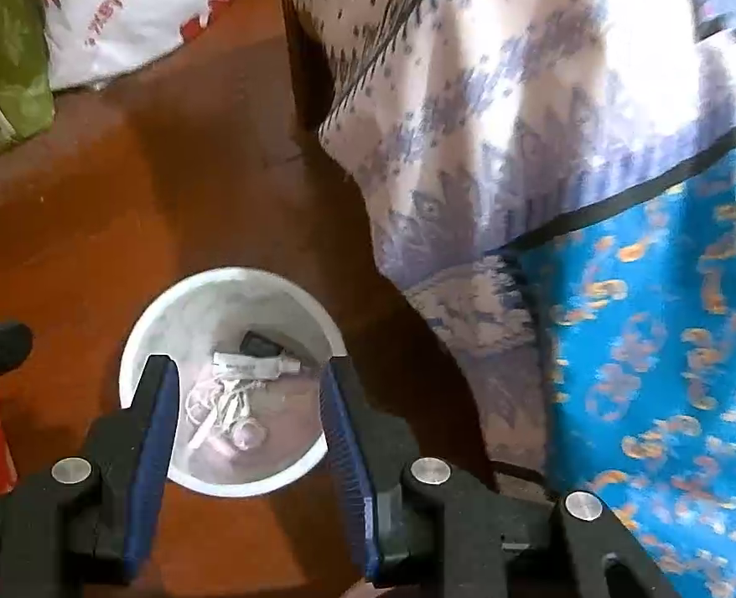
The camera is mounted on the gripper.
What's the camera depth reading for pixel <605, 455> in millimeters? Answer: roughly 193 millimeters
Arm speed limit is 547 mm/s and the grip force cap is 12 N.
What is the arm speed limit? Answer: The arm speed limit is 547 mm/s.
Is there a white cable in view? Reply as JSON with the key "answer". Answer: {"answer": "yes"}
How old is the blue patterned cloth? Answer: Can't tell from the photo.
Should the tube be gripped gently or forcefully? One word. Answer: Gently
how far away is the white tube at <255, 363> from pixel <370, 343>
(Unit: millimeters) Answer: roughly 136 millimeters
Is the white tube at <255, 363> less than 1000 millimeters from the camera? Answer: yes
